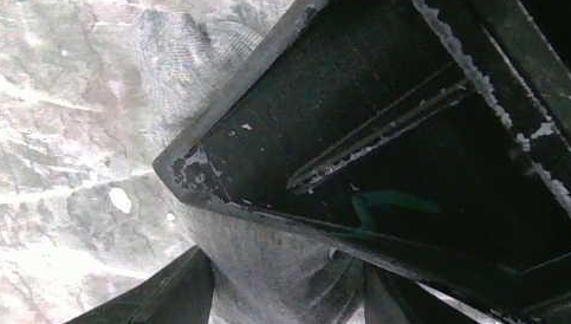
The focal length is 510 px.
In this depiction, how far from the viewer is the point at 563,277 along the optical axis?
3.21 inches

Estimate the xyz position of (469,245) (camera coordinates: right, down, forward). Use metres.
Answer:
(0.034, 0.015, 0.092)

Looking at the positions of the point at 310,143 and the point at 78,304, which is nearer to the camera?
the point at 310,143

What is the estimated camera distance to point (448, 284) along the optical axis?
9.1 centimetres

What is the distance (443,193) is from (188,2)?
0.082m

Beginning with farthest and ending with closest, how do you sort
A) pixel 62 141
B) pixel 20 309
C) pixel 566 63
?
pixel 20 309 → pixel 62 141 → pixel 566 63

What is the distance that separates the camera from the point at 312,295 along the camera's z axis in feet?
0.438

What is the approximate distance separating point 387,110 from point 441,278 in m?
0.033

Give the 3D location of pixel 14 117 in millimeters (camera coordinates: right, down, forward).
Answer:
(-73, -12, 142)

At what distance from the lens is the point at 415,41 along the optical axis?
7.5 centimetres

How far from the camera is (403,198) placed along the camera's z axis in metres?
0.093

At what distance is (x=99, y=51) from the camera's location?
136 mm

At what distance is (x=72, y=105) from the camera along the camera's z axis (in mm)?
142

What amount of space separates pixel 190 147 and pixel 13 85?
6.0 cm

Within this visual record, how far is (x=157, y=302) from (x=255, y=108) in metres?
0.041

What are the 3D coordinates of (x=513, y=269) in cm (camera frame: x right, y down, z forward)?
(4.1, 1.9, 8.9)

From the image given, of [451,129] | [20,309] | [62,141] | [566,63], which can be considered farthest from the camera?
[20,309]

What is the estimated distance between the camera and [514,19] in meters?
0.060

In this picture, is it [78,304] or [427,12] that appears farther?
[78,304]

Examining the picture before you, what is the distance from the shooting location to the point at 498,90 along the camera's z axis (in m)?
0.065

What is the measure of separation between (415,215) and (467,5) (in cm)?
4.3

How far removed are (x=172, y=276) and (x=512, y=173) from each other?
0.075 meters
